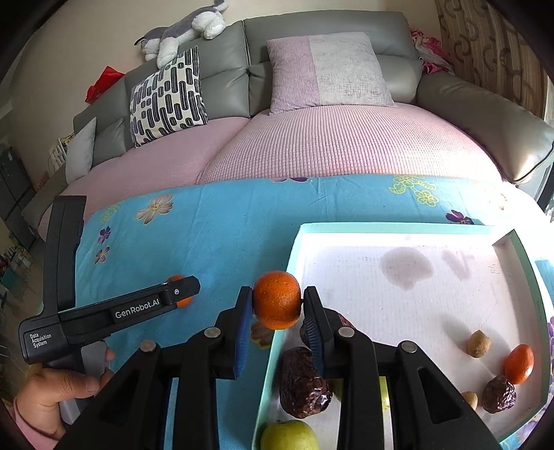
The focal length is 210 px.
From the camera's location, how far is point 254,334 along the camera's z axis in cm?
17.8

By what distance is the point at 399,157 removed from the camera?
1.081ft

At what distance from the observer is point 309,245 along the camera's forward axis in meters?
0.228

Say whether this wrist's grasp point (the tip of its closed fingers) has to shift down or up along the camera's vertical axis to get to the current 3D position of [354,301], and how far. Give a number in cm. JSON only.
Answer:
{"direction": "down", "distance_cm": 2.1}

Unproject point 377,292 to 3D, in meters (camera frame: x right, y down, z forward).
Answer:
(0.094, 0.050, 0.177)

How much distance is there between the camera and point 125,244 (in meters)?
0.299

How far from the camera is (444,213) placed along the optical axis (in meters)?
0.216

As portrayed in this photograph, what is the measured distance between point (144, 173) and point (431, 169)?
707 mm

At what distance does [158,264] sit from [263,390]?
0.704 feet

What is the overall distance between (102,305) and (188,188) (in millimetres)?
315

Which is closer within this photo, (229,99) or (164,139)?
(164,139)

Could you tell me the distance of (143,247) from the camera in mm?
284

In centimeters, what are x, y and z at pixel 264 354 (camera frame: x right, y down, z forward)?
(-1.0, 10.0, 16.3)

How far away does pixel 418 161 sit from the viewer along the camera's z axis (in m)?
0.317

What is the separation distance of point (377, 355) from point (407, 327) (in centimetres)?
11.5

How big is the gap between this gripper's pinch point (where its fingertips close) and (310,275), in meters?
0.082

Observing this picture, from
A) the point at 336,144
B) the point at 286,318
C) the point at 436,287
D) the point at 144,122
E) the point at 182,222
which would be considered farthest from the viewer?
the point at 144,122

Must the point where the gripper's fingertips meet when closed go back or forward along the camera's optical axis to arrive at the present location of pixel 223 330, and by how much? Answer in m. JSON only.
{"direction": "back", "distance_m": 0.050}

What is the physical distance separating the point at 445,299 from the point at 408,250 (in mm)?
69

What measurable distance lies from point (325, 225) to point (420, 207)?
0.146 m

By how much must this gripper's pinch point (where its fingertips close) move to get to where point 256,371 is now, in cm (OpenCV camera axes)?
(-1.7, 7.6, 2.4)

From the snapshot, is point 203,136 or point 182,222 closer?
point 182,222

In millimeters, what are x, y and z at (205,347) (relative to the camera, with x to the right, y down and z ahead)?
(-26, 40, 67)

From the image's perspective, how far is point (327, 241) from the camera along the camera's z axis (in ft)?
0.722

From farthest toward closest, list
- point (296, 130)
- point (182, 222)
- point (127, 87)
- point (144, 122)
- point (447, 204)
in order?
1. point (127, 87)
2. point (144, 122)
3. point (296, 130)
4. point (182, 222)
5. point (447, 204)

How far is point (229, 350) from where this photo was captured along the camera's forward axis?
0.070 m

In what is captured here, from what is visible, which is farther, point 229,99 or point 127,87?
point 127,87
